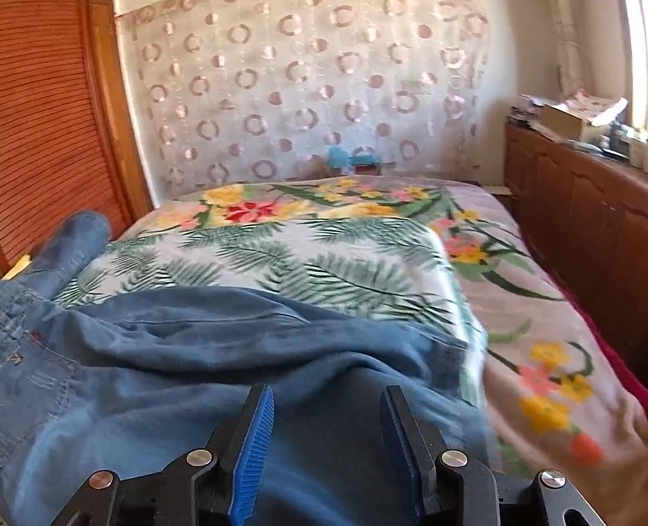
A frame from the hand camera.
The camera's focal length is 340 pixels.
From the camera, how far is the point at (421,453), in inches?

2.9 in.

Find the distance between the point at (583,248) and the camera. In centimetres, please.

108.9 cm.

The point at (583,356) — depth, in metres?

0.435 m.

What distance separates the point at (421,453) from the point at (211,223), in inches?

45.0 in.

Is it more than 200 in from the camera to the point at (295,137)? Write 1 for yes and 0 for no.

0

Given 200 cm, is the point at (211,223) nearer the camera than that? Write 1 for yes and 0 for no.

1

